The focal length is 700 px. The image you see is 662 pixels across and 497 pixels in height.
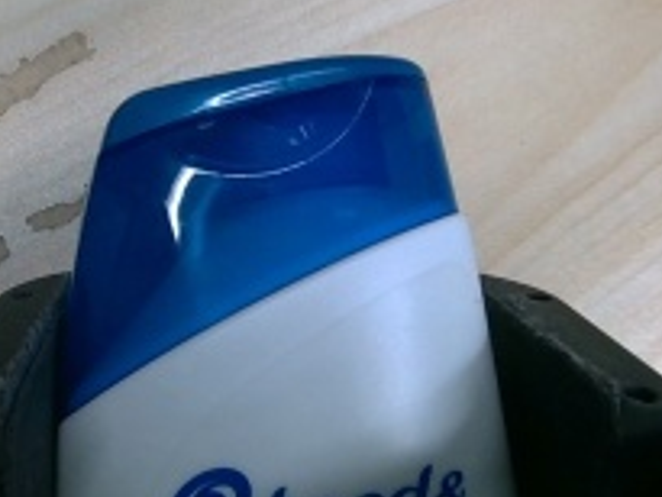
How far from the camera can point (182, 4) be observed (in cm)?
12.7

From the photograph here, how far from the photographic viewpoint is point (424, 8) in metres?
0.138

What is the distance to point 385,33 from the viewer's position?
5.31 inches

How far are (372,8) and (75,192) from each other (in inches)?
2.56

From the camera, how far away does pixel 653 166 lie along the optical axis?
0.142 meters

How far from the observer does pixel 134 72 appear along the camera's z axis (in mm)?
123

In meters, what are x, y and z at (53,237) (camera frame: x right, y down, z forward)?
(-0.047, -0.002, 0.114)

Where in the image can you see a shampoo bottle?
(285, 375)

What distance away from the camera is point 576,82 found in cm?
14.2

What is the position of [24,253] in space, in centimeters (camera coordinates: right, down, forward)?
(-5.2, 0.1, 11.3)

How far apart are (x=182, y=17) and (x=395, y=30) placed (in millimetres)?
40

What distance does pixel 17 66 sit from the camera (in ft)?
0.387

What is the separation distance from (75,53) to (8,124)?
0.058 feet

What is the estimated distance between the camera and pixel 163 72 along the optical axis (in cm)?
12.4
